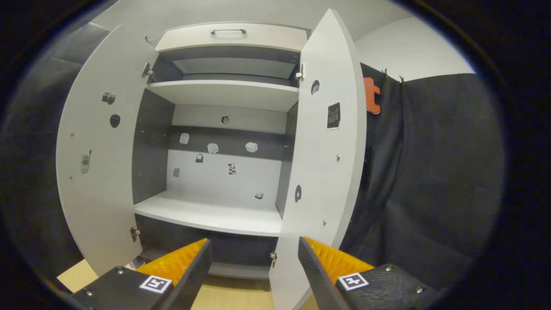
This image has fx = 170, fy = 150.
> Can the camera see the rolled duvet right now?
nope
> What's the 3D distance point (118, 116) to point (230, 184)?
52.9 centimetres or so.
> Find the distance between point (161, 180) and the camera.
59.0 centimetres, roughly.
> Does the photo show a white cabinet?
yep
